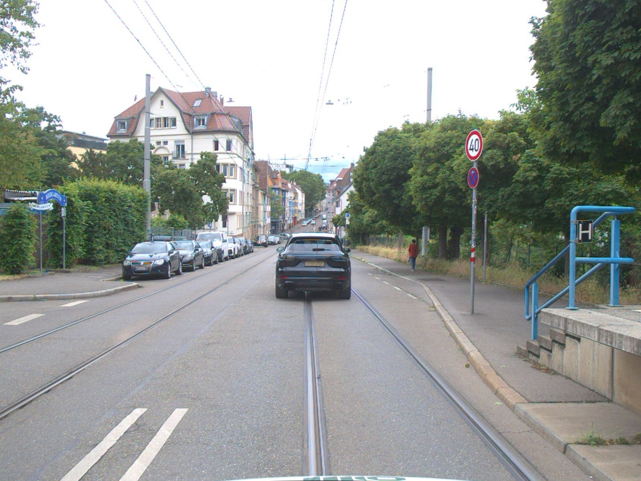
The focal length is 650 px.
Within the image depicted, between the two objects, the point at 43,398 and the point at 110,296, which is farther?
the point at 110,296

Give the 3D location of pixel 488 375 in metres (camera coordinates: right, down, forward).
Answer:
(1.93, 1.48, 7.45)

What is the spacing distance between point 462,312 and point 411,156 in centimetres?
1638

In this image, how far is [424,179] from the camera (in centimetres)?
2425

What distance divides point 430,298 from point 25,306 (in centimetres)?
1008

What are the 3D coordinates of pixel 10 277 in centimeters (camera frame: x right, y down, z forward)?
(-992, 114, 2068)

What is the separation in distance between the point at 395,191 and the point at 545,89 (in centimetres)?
1963

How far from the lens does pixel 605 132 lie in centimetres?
1035

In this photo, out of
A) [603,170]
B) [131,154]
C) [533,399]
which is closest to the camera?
[533,399]

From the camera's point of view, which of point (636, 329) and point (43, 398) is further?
point (43, 398)

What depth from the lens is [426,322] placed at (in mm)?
12699

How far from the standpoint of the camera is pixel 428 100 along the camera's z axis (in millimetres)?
37863

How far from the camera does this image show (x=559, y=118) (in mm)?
10816

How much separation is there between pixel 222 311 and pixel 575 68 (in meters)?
8.41

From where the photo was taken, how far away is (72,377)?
7494 millimetres

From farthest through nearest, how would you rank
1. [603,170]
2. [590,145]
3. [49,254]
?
[49,254] → [603,170] → [590,145]

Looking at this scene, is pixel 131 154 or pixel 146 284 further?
pixel 131 154

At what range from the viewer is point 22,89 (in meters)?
20.0

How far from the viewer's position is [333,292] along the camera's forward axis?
16.6m

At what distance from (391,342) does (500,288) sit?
1141 cm

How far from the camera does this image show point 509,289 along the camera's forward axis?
20.5 metres

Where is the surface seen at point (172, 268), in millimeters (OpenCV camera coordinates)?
(-5890, 1071, 25730)

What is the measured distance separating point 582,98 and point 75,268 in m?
22.3
